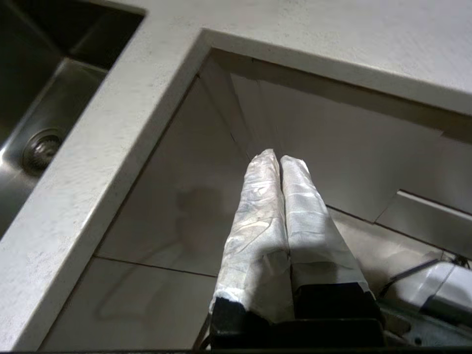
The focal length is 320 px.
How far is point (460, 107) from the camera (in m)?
0.360
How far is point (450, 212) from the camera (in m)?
0.649
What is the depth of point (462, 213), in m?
0.625
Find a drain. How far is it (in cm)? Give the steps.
Location: (40, 151)
Endpoints: (27, 172), (53, 129)
Apparent span = √((53 − 27)² + (172 − 129)²) = 50 px
Actual span ≈ 11.3 cm
Distance from the camera = focal length × actual span / apparent span = 320 × 11.3 / 50 = 72.3 cm
